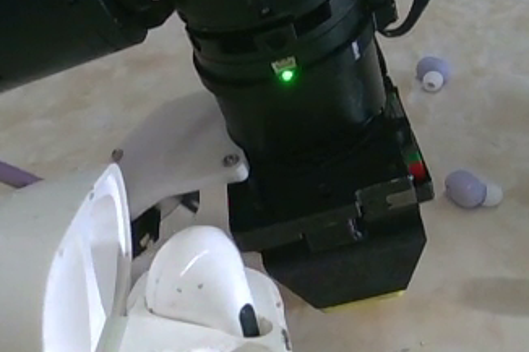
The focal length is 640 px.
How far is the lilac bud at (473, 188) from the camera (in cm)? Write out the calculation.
Actual size ~ 2.6 cm
Opposite edges: (445, 188), (500, 188)
Size in the image = 500 - 445 = 55 px
Distance from the camera = focal length * actual size / size in the image = 640 * 2.6 / 55 = 30.3 cm
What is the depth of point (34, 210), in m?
0.070
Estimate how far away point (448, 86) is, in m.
0.412
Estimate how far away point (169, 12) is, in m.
0.196
